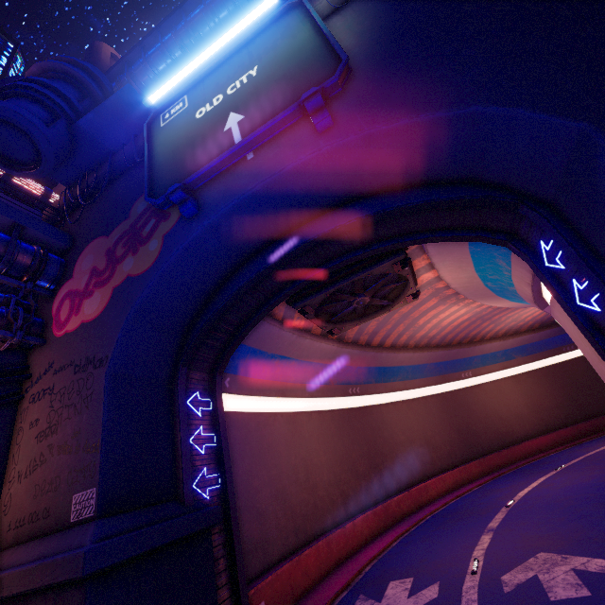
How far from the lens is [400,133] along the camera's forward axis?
807 centimetres

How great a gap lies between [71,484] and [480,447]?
1280 inches

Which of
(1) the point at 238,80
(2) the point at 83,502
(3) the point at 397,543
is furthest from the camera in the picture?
(3) the point at 397,543

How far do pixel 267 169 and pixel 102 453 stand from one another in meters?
9.37

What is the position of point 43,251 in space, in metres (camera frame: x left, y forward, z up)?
(10.72, 12.49, 2.09)

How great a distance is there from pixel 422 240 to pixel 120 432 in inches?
471

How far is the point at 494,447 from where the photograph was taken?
29.6 metres

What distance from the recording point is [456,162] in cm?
848

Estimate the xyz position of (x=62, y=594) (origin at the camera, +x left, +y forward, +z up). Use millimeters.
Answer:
(5267, 6648, -6410)

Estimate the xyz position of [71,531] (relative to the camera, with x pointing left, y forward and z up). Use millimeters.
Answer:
(5802, 7594, -5755)

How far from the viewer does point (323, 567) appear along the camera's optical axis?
1398 cm

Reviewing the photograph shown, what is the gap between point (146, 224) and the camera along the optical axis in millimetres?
11305

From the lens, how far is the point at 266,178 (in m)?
9.22

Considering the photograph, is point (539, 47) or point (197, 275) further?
point (197, 275)

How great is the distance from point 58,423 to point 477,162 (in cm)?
1462

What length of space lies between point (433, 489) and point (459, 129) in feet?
83.2

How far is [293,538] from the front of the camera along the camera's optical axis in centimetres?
1410

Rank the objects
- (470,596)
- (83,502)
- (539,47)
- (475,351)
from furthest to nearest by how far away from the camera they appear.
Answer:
(475,351)
(470,596)
(83,502)
(539,47)

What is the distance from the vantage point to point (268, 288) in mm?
12953

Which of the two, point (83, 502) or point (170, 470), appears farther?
point (170, 470)

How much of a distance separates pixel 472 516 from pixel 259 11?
83.1 ft

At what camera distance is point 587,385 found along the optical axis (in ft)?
113
